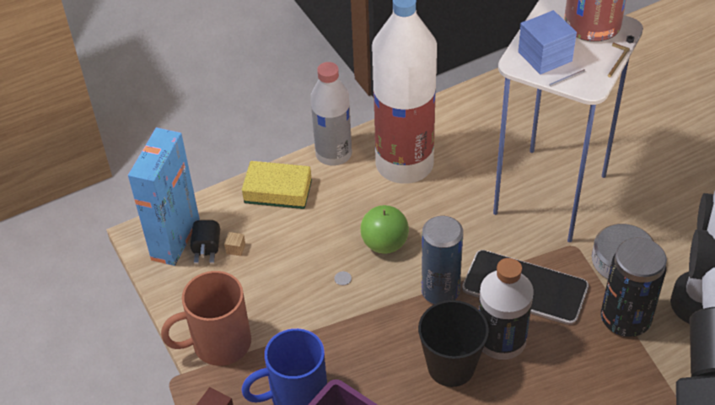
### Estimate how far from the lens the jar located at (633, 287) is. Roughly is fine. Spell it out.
one hundred forty-three centimetres

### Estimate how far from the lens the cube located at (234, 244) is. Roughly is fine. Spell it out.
one hundred sixty-one centimetres

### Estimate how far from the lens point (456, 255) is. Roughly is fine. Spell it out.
one hundred forty-eight centimetres

